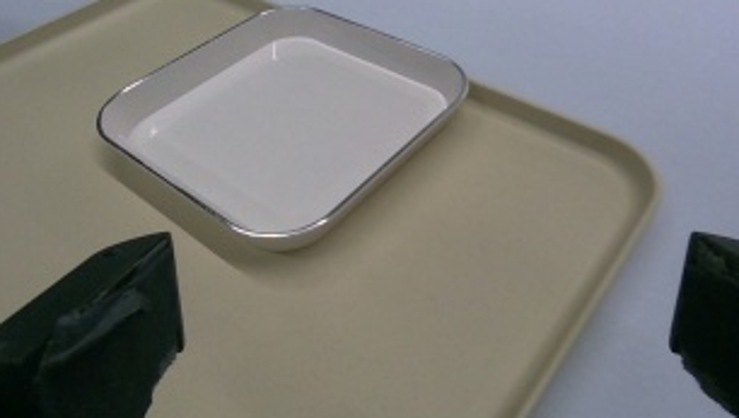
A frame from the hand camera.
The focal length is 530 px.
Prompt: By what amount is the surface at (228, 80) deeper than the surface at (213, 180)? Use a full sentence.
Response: With the surface at (213, 180) set to zero depth, the surface at (228, 80) sits at 5.8 centimeters.

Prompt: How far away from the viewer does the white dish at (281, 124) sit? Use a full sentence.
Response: The range from the camera to the white dish at (281, 124) is 28.7 centimeters.

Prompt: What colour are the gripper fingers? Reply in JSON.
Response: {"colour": "black"}

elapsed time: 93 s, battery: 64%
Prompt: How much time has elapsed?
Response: The elapsed time is 93 seconds.

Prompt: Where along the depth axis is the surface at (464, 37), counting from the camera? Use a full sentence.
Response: Along the camera's viewing axis, the surface at (464, 37) is 34.1 centimeters out.

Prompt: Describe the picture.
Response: An empty white dish with a shiny rim sits on a beige tray on a pale surface, with two dark gripper fingers in the foreground.

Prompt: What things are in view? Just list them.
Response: White dish, beige tray, two gripper fingers

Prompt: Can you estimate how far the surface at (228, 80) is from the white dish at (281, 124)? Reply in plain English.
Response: Straight-line distance, the white dish at (281, 124) to the surface at (228, 80): 5.8 centimeters.

